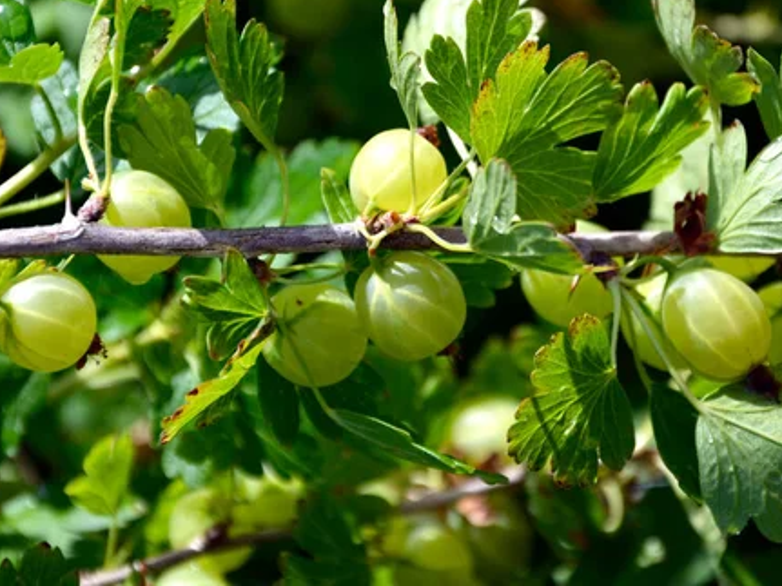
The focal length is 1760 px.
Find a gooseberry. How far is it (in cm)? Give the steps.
Position in the image: (144, 214)
Opposite edges: (136, 285), (146, 171)
Span in pixels = sqrt((146 - 136)**2 + (285 - 171)**2) = 114 px
True span ~ 1.7 cm
Distance = focal length * true span / span in pixels = 1760 * 1.7 / 114 = 26.2 cm
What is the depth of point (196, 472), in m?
0.303
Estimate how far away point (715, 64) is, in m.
0.261
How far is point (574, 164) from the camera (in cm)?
25.7
